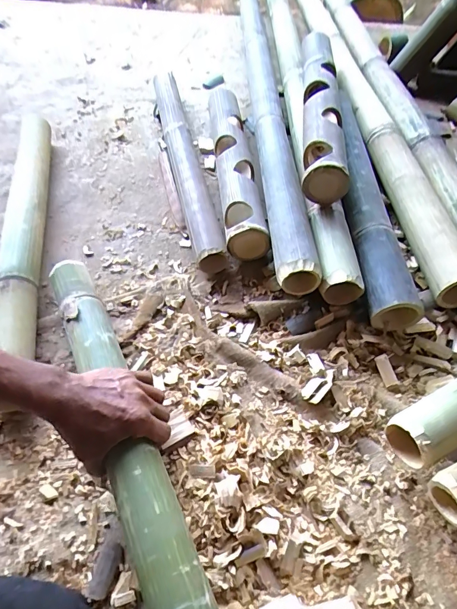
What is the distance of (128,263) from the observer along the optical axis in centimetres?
71.2

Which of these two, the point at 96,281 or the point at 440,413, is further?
the point at 96,281

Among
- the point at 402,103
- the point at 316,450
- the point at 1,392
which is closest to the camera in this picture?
the point at 1,392

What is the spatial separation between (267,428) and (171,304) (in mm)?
251

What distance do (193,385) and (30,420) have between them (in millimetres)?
223

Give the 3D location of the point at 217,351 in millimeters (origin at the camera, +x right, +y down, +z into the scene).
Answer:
(-16, 71, 594)

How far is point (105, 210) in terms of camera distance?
2.594ft

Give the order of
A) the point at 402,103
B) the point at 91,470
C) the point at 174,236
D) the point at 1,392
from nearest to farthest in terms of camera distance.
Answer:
1. the point at 1,392
2. the point at 91,470
3. the point at 174,236
4. the point at 402,103

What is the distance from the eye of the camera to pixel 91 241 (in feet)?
2.405

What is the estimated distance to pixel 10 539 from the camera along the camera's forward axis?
18.22 inches

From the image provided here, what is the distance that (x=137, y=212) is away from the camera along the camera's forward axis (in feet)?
2.590

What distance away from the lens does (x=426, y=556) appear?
456 millimetres

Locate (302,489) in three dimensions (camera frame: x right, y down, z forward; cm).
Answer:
(9.2, 22.9, 49.1)

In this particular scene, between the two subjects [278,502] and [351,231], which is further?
[351,231]

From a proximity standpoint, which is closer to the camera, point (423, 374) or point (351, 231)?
point (423, 374)

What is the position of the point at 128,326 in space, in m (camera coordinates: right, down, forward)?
(-0.158, 0.035, 0.628)

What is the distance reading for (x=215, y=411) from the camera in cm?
54.7

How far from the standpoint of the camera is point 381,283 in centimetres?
58.4

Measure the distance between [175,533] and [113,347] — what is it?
0.243m

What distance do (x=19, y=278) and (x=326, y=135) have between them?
557 mm

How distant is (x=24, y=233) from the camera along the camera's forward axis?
25.87 inches

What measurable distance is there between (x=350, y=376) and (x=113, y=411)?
33.2 centimetres

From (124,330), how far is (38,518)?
0.268 m
